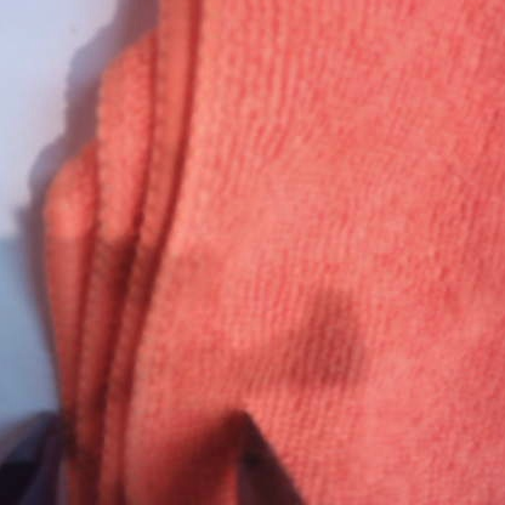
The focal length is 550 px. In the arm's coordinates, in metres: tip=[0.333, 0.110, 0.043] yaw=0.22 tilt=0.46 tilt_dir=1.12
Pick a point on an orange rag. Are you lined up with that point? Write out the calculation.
Orange rag: at (315, 222)
Spot straight below the gripper: (148, 435)
Offset right in the picture ≈ 0.029 m
Offset up in the picture ≈ 0.038 m
Picture right, in the arm's axes = (cos(yaw), sin(yaw)) = (cos(0.22), sin(0.22)) = (0.976, 0.218)
Picture up, in the arm's axes = (-sin(yaw), cos(yaw)) = (-0.218, 0.976)
Move = offset right * picture right + offset up * picture up = 0.029 * (0.976, 0.218) + 0.038 * (-0.218, 0.976) = (0.020, 0.043) m
New position = tip + move = (0.333, 0.110) + (0.020, 0.043) = (0.353, 0.153) m
Distance to move = sqrt(0.020^2 + 0.043^2) = 0.047 m
Lined up (within 0.02 m)? 0.047 >= 0.02, so no
